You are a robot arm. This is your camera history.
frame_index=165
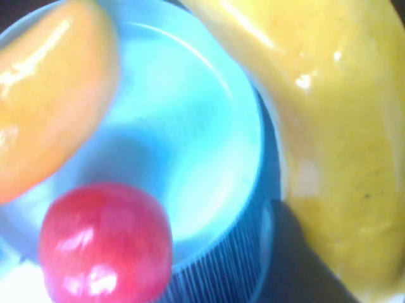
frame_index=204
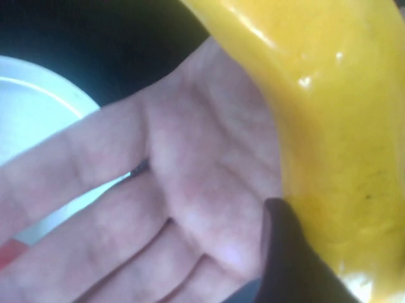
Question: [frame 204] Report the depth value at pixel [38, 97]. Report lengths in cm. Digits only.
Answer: 26.1

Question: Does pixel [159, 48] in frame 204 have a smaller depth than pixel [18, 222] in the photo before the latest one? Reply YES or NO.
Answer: NO

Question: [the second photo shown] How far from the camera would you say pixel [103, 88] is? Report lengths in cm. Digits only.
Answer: 28.5

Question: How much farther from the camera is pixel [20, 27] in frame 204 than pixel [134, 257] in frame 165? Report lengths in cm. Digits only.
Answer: 6.1

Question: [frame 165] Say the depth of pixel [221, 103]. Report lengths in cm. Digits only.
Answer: 27.3

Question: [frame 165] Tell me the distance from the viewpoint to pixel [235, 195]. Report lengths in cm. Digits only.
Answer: 28.5

